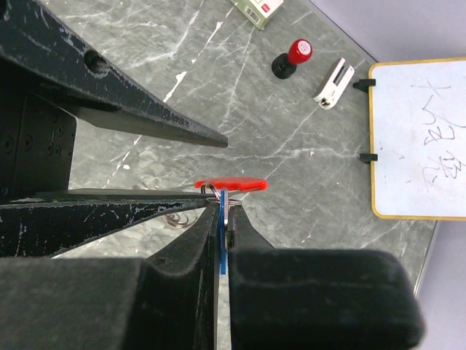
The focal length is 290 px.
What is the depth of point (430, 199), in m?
0.512
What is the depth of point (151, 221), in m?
0.408
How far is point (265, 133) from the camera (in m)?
0.491
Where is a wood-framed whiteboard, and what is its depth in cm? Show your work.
Position in the image: (418, 96)
Opposite edges: (417, 60), (417, 219)
Apparent size = 219 - 60 = 159 px
Actual size ≈ 29.7 cm
Distance from the camera = focal length × actual size / apparent size = 290 × 29.7 / 159 = 54.2 cm
